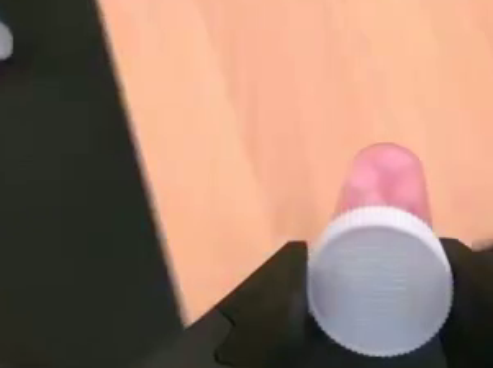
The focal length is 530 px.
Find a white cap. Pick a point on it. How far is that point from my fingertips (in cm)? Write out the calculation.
Where the fingertips would meet: at (368, 260), depth ≈ 10.9 cm
White cap: at (377, 265), depth ≈ 9.6 cm
Forward = object depth − fingertip depth = 9.6 − 10.9 = -1.3 cm
Right of the fingertips ≈ 0.0 cm
Down from the fingertips ≈ -0.1 cm
Distance = √(forward² + right² + down²) = √((-1.3)² + 0.0² + (-0.1)²) = 1.3 cm
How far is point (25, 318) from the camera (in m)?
0.37
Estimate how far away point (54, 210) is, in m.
0.39
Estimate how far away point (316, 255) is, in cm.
9.7
